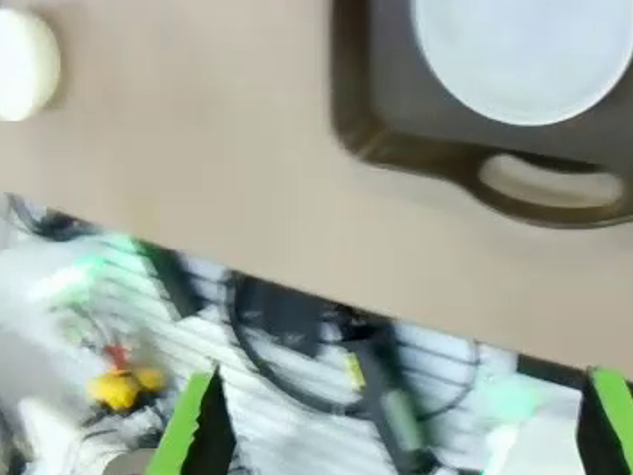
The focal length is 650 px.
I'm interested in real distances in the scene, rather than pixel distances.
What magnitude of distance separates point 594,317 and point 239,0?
0.33 meters

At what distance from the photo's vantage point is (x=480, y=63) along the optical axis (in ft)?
1.10

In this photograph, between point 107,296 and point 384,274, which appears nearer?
point 384,274

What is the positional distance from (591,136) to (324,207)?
0.20 meters

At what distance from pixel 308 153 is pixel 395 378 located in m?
0.33

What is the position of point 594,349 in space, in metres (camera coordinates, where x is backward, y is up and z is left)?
(-0.389, -0.075, -0.179)

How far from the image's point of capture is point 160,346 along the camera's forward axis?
936 millimetres

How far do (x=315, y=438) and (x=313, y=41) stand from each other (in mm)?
554

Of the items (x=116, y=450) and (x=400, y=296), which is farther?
(x=116, y=450)

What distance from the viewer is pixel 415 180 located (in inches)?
16.56

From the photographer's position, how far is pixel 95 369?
99.0 cm

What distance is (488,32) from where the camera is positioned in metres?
0.34

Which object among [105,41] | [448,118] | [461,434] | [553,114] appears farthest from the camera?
[461,434]

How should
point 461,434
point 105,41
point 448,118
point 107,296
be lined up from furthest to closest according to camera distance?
point 107,296
point 461,434
point 105,41
point 448,118

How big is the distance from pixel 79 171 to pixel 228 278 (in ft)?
0.70

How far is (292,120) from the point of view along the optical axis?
1.511 feet

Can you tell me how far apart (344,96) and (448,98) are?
0.07 m

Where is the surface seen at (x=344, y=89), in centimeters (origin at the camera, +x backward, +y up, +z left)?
(-40.1, 9.3, -1.7)

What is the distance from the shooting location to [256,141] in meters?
0.49

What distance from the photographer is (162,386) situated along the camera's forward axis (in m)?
0.98

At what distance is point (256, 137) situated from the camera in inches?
19.10

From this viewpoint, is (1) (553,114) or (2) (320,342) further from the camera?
(2) (320,342)

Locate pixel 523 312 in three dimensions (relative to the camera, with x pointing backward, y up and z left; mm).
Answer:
(-410, -50, -136)
